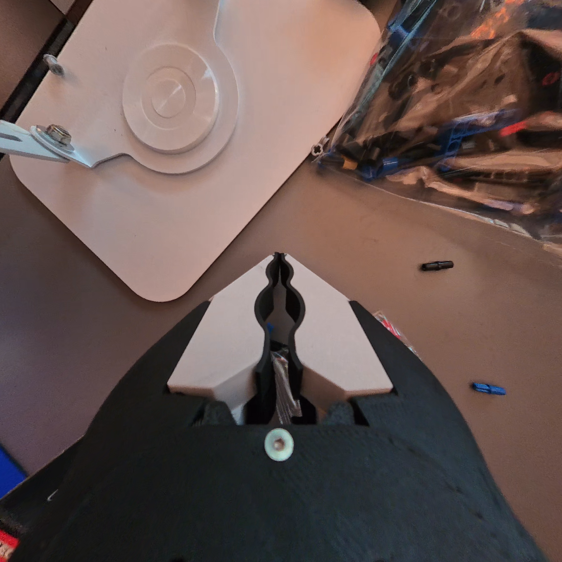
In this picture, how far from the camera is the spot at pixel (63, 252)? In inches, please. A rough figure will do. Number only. 7
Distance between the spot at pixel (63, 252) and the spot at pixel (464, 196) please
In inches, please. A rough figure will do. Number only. 11
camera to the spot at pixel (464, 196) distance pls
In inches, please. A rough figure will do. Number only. 5
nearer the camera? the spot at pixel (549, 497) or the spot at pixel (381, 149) spot at pixel (381, 149)
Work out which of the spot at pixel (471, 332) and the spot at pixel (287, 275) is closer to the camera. spot at pixel (287, 275)
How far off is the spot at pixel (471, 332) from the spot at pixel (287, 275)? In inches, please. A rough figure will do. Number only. 5
